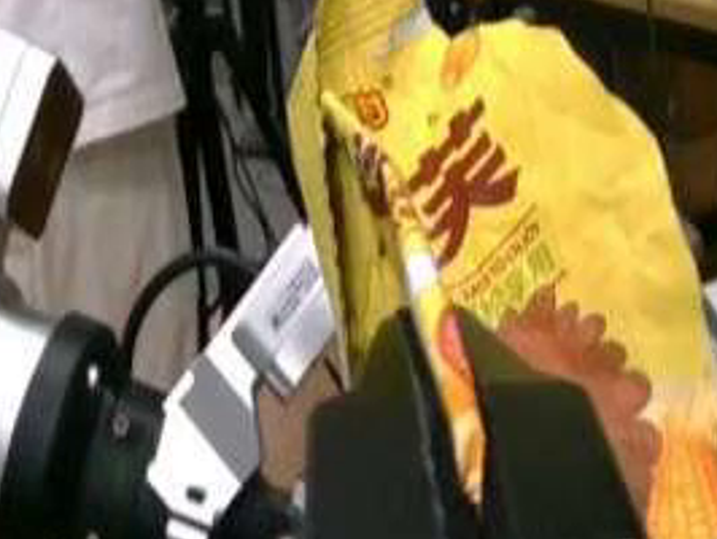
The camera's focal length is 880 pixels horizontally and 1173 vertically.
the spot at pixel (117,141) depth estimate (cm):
101.1
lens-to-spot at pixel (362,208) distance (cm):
14.3
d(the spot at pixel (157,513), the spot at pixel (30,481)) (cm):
3.8
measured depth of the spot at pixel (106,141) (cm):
100.3
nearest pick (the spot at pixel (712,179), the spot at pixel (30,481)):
spot at pixel (30,481)
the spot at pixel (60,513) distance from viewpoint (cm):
25.9
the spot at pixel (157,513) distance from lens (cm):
26.0
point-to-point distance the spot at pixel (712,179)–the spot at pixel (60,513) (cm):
259.9
